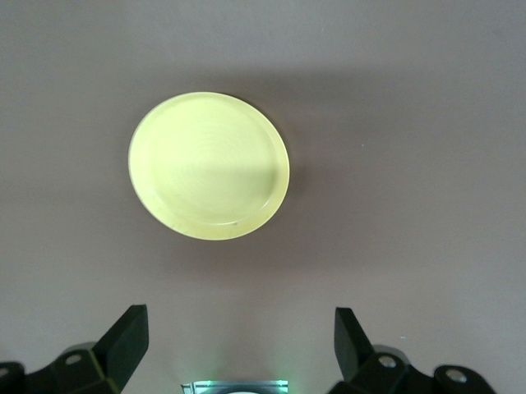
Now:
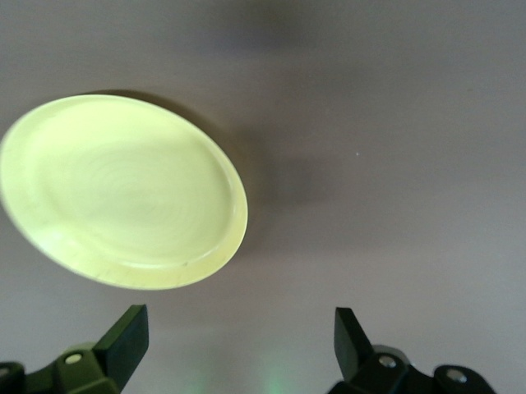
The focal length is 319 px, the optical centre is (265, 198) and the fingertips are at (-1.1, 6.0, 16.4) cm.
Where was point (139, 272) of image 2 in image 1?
[201, 227]
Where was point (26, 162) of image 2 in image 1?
[148, 135]
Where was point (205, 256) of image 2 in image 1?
[251, 216]
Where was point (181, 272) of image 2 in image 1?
[232, 229]
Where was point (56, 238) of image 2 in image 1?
[150, 194]
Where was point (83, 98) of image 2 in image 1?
[200, 94]
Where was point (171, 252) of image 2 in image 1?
[227, 213]
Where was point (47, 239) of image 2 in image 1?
[145, 194]
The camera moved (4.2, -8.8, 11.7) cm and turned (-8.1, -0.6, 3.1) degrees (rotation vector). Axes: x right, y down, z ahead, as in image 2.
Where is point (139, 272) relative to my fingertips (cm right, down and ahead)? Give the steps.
In image 1: (201, 227)
Lens distortion: small
Corrected for the turn = (201, 227) rotated by (8.1, 0.6, -3.1) degrees = (205, 185)
Parallax in y = 185 - 272 = -87 px
Pixels from centre = 185 - 198 = -13 px
Depth = (focal length · move down - pixels from centre · move ahead) / parallax = (319 · (-8.8) - (-13) · 11.7) / (-87) = (-2807.2 - (-152.1)) / (-87) = -2655.1 / (-87) = 30.5 cm
Right of the camera = (x - centre x) · depth / focal length = (139 - 265) · 30.5 / 319 = -12.0 cm
Down from the camera = (y - centre y) · depth / focal length = (272 - 198) · 30.5 / 319 = 7.1 cm
From the fingertips = (right, down, depth) - fingertips = (-12.0, 7.1, 30.5) - (-1.1, 6.0, 16.4) = (-10.9, 1.1, 14.1) cm
Between the fingers? no
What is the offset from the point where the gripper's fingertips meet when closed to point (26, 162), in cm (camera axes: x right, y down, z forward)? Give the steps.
In image 1: (148, 135)
Lens distortion: small
Corrected for the turn = (148, 135) rotated by (8.1, 0.6, -3.1) degrees = (143, 94)
Parallax in x = 143 - 26 = 117 px
Pixels from centre = 143 - 265 = -122 px
Depth = (focal length · move right - pixels from centre · move ahead) / parallax = (319 · 4.2 - (-122) · 11.7) / 117 = (1339.8 - (-1427.4)) / 117 = 2767.2 / 117 = 23.7 cm
Right of the camera = (x - centre x) · depth / focal length = (26 - 265) · 23.7 / 319 = -17.8 cm
Down from the camera = (y - centre y) · depth / focal length = (162 - 198) · 23.7 / 319 = -2.7 cm
From the fingertips = (right, down, depth) - fingertips = (-17.8, -2.7, 23.7) - (-1.1, 6.0, 16.4) = (-16.7, -8.7, 7.3) cm
Between the fingers? no
